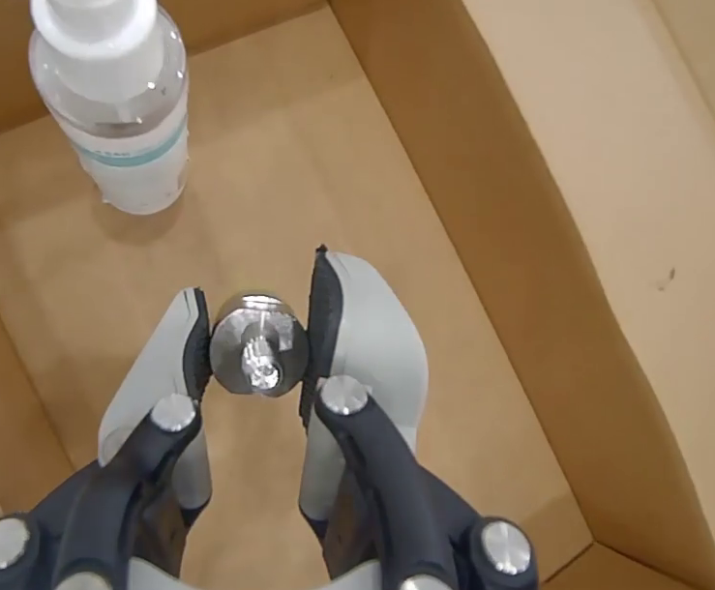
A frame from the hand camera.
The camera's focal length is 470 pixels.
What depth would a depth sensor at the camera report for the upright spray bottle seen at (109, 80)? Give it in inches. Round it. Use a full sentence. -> The z-distance from the camera to the upright spray bottle seen at (109, 80) is 4 in.
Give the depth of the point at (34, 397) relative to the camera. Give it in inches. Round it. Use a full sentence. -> The camera sees the point at (34, 397) at a depth of 7 in.
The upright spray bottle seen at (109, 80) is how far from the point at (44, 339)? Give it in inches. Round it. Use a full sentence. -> distance from the point at (44, 339) to the upright spray bottle seen at (109, 80) is roughly 5 in
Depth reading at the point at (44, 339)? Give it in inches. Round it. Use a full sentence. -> Measured from the camera, the point at (44, 339) is 7 in away.
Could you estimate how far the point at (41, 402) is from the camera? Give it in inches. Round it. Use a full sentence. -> The point at (41, 402) lies at roughly 7 in from the camera.
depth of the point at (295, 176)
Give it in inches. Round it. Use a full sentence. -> The point at (295, 176) has a depth from the camera of 9 in.
